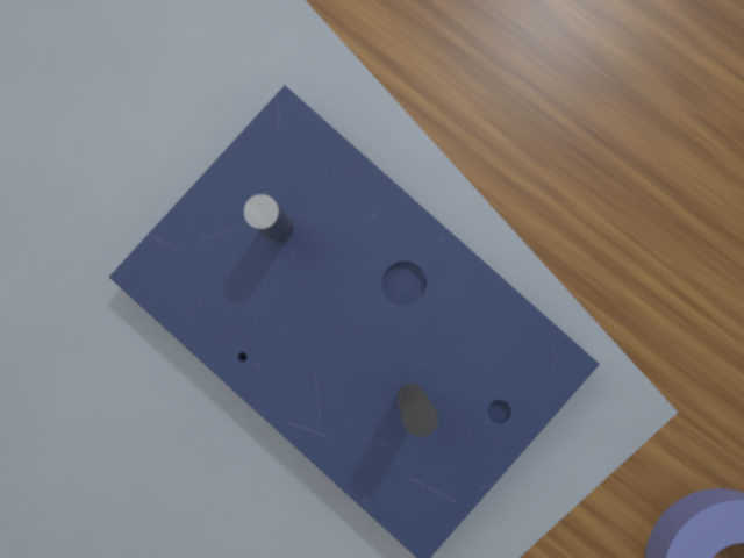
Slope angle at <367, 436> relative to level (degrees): 0°
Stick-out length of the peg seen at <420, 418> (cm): 6 centimeters
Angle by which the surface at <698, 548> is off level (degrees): 0°
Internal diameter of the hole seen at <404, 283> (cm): 2 centimeters
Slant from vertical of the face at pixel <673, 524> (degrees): 0°
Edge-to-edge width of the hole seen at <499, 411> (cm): 1 centimeter
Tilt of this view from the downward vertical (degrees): 3°
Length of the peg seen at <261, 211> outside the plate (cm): 5 centimeters
